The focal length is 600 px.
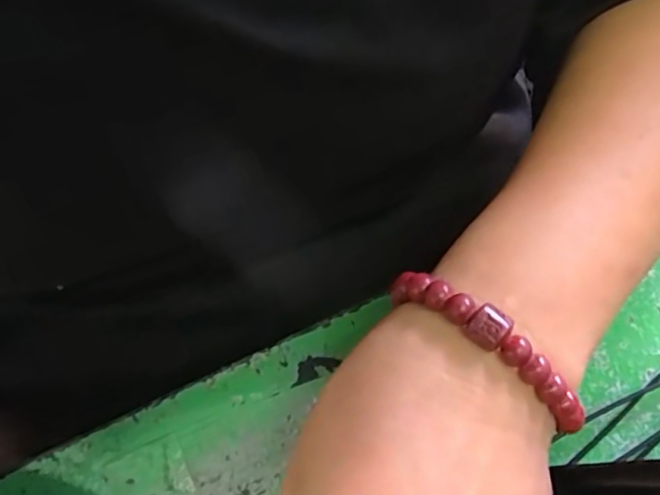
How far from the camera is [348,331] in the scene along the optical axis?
24.6 centimetres

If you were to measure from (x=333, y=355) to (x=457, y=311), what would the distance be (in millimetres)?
97

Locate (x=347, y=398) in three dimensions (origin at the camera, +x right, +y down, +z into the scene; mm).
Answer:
(6, 39, 154)

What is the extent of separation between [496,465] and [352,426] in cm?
3.7

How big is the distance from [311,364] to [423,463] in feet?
0.345

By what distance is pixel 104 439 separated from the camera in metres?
0.239

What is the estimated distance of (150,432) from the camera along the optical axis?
0.777ft

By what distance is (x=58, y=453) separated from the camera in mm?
239

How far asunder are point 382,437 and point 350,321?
10.7 cm

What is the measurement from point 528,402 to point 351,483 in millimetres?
50

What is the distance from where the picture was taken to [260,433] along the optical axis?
0.747 feet

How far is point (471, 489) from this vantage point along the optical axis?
0.452ft

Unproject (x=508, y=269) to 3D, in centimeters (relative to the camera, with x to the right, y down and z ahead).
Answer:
(5.0, 0.6, 15.9)

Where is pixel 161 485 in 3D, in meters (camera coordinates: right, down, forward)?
(-0.056, 0.084, 0.225)

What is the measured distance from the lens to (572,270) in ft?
0.530

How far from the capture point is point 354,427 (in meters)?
0.146

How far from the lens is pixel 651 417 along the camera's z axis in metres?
0.202
